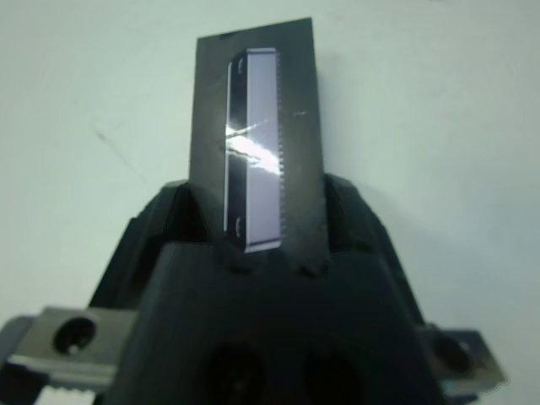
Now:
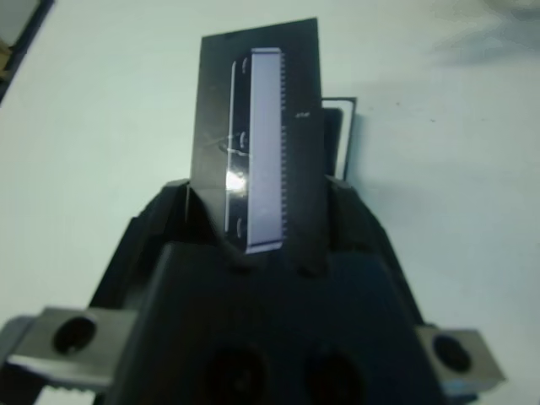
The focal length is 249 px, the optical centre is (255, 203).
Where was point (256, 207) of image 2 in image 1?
moved
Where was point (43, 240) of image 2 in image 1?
out of view
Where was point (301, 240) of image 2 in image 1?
moved
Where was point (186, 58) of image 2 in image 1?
out of view
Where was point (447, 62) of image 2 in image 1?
out of view
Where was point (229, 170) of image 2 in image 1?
moved
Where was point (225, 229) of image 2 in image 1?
moved
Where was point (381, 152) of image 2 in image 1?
out of view
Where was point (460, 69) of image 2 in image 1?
out of view
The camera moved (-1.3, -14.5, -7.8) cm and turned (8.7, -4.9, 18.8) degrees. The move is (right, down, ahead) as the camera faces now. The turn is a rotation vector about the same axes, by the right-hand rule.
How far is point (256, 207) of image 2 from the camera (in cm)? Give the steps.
Match in image 1: it moved, so can't triangulate
Depth ≈ 9.4 cm
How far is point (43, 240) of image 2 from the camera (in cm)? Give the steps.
Match in image 1: out of view, so can't triangulate
Depth ≈ 32.1 cm
